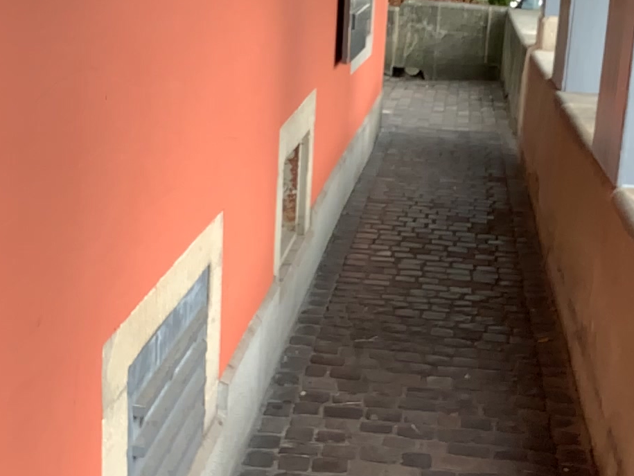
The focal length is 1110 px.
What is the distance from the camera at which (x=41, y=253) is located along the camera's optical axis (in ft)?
4.70

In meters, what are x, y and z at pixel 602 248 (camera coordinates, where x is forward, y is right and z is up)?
(3.17, 0.83, -0.03)

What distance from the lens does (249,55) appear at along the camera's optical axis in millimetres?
2859

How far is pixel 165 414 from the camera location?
2.21m

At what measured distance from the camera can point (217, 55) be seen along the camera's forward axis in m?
2.43

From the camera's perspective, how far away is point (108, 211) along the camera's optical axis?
1710mm

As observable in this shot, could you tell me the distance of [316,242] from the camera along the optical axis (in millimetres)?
4955

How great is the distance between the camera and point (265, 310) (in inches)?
150

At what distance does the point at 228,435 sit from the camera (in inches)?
119

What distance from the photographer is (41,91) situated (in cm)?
138
